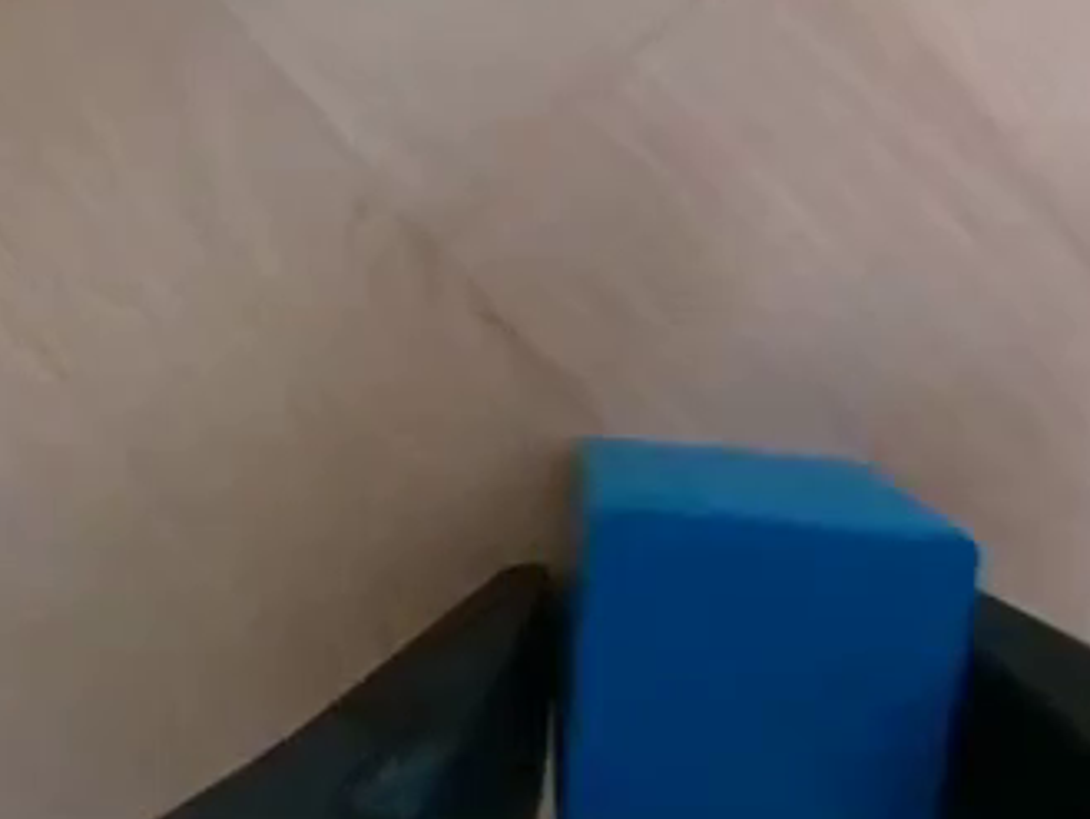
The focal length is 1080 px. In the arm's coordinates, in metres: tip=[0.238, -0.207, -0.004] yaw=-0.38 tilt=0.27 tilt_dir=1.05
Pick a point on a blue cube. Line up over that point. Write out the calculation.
Blue cube: at (753, 664)
Spot straight below the gripper: (704, 631)
Offset right in the picture ≈ 0.000 m
Offset up in the picture ≈ 0.005 m (as if seen from straight overhead; perspective puts the point's pixel below the landing spot)
Picture right, in the arm's axes = (cos(yaw), sin(yaw)) = (cos(-0.38), sin(-0.38)) = (0.929, -0.371)
Picture up, in the arm's axes = (-sin(yaw), cos(yaw)) = (0.371, 0.929)
Move = offset right * picture right + offset up * picture up = 0.000 * (0.929, -0.371) + 0.005 * (0.371, 0.929) = (0.002, 0.005) m
New position = tip + move = (0.238, -0.207) + (0.002, 0.005) = (0.240, -0.202) m
Length of the move = sqrt(0.002^2 + 0.005^2) = 0.005 m
Lined up to begin with (within 0.02 m)? 0.005 < 0.02, so yes
